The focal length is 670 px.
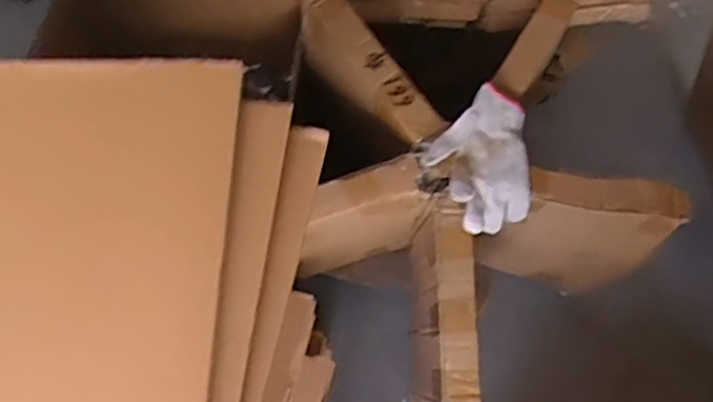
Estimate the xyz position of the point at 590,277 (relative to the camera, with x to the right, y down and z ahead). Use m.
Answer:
(0.398, 0.130, 1.146)

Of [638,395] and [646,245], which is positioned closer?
[646,245]

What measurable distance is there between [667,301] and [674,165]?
36.5cm

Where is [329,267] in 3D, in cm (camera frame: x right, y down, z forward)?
(-5.1, 12.7, 128.2)

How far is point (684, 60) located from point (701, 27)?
11.8 centimetres

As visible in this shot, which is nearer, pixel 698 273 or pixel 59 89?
pixel 59 89

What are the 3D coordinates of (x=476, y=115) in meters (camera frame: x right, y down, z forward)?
(0.168, -0.119, 0.937)

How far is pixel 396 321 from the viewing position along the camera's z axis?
4.295 feet

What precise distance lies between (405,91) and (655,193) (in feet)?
1.228

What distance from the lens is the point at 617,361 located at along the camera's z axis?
1.338 metres

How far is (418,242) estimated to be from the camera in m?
1.011

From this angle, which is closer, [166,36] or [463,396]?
[463,396]

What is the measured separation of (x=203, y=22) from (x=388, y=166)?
520mm

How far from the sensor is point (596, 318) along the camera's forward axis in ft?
4.433

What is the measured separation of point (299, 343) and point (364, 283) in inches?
16.98

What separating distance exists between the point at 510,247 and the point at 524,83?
10.68 inches

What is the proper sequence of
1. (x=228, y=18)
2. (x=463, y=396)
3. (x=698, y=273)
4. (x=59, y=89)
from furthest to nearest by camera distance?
(x=698, y=273), (x=228, y=18), (x=463, y=396), (x=59, y=89)

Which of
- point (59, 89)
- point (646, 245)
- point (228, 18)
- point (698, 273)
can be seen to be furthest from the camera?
point (698, 273)

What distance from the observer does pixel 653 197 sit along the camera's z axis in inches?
36.65

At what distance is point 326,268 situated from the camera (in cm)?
128.5

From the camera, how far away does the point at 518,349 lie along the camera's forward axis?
1339mm

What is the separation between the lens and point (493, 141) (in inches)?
37.01

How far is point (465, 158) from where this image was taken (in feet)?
3.079
